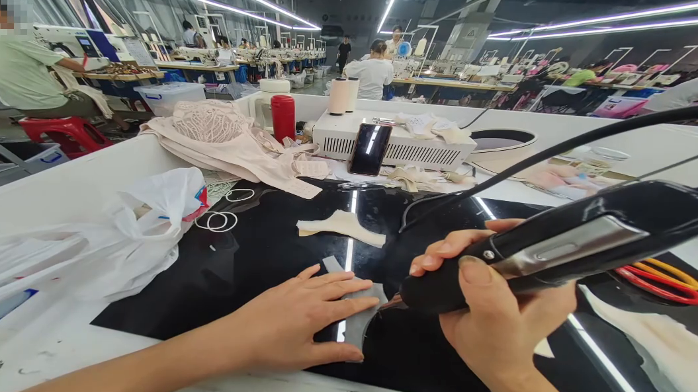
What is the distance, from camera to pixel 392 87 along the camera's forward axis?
113.34 inches

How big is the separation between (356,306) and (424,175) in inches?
15.97

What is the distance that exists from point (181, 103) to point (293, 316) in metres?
0.477

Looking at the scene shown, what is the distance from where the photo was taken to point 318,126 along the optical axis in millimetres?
528

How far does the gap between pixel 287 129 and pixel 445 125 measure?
1.341ft

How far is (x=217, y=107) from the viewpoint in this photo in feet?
1.140

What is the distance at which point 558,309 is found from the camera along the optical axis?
13.7cm

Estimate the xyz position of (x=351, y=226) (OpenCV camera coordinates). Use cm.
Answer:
(0.2, 7.0, 35.1)

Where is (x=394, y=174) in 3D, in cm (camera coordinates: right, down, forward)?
(10.5, -6.9, 53.3)

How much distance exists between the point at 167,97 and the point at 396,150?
86.15 inches

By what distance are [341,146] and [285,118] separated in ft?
0.620

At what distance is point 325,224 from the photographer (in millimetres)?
344

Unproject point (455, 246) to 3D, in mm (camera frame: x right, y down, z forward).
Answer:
(72, 47, 155)

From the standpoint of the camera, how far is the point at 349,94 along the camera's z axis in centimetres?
60.3

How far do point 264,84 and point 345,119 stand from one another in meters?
0.296

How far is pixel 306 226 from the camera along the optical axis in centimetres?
33.0

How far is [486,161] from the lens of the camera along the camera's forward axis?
2.136ft

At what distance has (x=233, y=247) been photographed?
384mm
